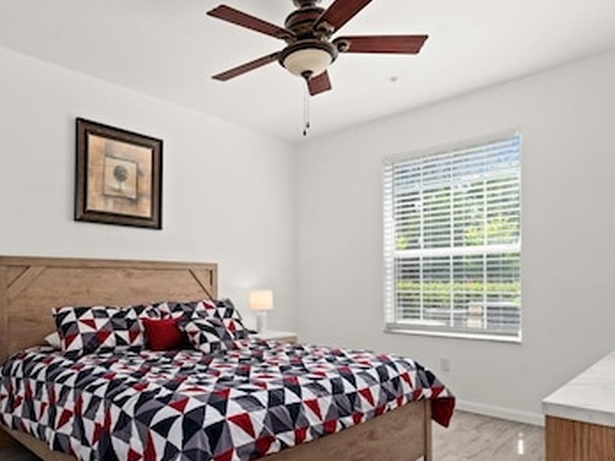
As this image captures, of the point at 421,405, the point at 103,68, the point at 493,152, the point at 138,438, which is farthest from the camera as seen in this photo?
the point at 493,152

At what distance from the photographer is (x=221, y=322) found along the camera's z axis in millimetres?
3291

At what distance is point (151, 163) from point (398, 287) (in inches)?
102

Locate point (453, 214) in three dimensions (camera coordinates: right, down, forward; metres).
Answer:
(1.21, -0.10, 4.48)

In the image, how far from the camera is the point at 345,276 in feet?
16.4

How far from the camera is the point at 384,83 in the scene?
407cm

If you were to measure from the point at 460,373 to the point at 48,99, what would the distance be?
397 centimetres

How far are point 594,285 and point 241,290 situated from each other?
2.82 meters

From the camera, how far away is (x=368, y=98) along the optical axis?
14.2 ft

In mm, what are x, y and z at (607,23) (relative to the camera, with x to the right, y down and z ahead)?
(1758, -1225, 3490)

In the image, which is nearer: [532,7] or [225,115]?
[532,7]

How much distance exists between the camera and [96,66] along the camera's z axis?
11.0 ft

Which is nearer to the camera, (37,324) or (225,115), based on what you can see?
(37,324)

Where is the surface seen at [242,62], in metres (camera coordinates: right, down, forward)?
(-0.50, -1.19, 3.51)

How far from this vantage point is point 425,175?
464 centimetres

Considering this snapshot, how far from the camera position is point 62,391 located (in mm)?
2008

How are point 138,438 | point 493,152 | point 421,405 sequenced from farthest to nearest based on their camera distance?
1. point 493,152
2. point 421,405
3. point 138,438

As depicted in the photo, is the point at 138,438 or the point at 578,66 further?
the point at 578,66

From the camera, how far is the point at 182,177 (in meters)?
4.21

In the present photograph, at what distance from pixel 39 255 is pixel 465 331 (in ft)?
11.6

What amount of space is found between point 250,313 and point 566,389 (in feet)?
12.4

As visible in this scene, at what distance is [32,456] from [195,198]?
257 cm

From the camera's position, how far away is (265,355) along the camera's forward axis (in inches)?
110
